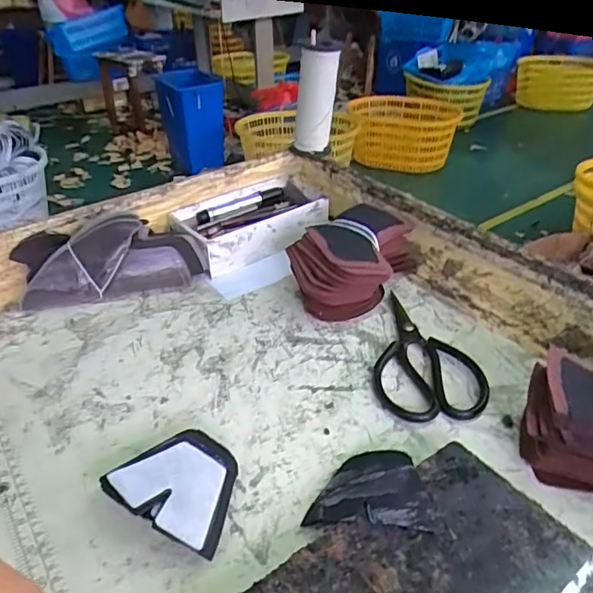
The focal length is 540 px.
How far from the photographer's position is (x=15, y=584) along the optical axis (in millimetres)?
228

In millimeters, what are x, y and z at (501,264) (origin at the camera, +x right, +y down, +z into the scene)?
(211, -33, 558)

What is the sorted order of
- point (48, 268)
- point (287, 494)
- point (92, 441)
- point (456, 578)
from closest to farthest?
point (456, 578) < point (287, 494) < point (92, 441) < point (48, 268)

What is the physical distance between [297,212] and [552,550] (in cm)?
44.7

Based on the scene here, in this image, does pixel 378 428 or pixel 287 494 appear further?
pixel 378 428

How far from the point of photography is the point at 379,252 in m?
0.574

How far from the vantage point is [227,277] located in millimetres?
649

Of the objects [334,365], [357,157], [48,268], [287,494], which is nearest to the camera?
[287,494]

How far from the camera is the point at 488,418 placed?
463 millimetres

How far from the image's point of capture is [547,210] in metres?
2.240

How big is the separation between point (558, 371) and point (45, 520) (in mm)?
394

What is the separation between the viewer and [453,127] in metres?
2.607

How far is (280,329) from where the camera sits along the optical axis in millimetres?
566

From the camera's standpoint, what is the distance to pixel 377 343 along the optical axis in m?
0.542

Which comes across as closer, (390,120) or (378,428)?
(378,428)

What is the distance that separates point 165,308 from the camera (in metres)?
0.597

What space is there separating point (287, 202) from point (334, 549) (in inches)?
19.43

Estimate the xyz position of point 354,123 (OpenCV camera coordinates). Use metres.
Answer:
(0.259, -0.774, 2.418)

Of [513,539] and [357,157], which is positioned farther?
[357,157]

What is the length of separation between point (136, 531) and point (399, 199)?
0.452 metres

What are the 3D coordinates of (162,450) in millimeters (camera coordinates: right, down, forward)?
(-100, 115, 403)

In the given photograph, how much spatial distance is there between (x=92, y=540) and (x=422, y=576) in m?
0.225

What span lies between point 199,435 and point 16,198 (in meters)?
1.787
